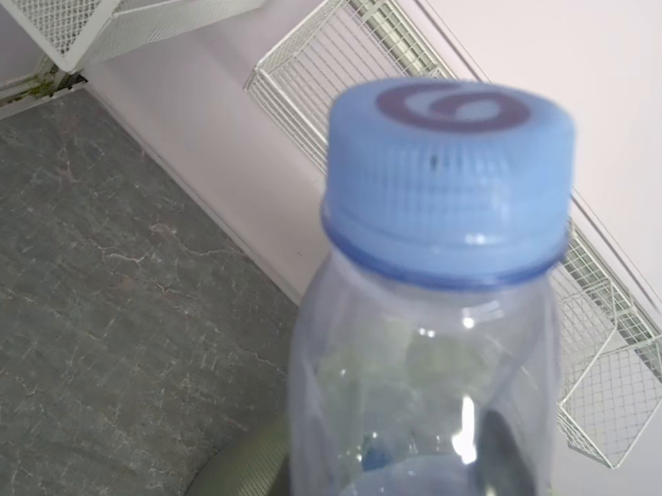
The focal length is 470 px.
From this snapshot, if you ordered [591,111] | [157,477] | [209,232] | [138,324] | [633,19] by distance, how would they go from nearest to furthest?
[633,19] < [591,111] < [157,477] < [138,324] < [209,232]

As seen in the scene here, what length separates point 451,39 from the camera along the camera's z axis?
1.596 feet

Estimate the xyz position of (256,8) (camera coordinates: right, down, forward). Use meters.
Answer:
(-0.080, -0.247, 0.501)

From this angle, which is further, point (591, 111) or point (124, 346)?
point (124, 346)

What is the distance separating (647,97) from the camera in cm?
45.0

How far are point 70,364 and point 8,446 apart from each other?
76mm

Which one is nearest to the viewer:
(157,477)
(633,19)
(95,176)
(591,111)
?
(633,19)

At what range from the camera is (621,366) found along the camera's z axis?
65.3 cm

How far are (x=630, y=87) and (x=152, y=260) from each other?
1.948 feet

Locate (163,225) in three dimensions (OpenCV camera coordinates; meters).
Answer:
(-0.216, -0.034, 0.664)

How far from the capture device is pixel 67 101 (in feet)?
2.129

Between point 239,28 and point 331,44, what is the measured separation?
12.2cm

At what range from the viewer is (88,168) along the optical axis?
2.060 ft

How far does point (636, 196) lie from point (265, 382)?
514 mm

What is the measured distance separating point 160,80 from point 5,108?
0.173m

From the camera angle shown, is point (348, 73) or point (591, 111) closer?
point (591, 111)

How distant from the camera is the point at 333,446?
0.066 m

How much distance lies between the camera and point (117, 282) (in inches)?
23.25

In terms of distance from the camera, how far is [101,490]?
1.640 ft

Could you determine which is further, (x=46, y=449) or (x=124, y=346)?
(x=124, y=346)

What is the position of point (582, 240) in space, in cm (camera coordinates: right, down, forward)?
(31.6, -0.9, 55.8)

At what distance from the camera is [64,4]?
0.952ft

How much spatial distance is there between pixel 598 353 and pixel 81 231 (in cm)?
66.6
